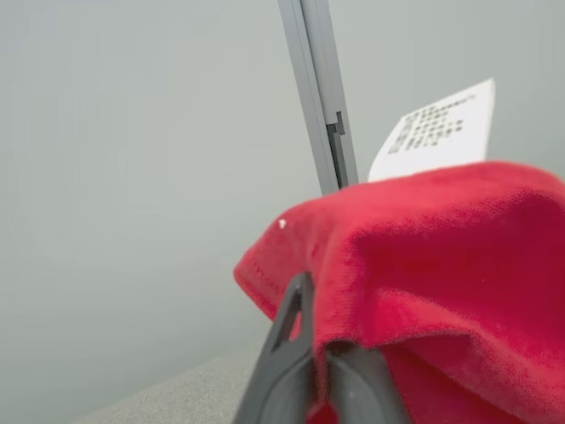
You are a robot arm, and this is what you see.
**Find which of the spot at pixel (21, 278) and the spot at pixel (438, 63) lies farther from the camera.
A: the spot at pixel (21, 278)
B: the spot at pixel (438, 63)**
B

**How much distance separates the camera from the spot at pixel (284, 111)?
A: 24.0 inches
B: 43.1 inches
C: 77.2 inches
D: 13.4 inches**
A

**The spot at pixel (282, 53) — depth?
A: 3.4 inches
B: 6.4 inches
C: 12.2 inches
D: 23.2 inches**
D

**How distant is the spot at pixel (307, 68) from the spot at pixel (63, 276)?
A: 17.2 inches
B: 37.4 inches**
A

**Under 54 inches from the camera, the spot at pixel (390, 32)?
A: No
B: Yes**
B

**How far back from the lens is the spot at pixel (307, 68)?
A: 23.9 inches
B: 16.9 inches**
A

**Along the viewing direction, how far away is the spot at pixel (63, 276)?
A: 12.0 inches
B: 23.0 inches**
B

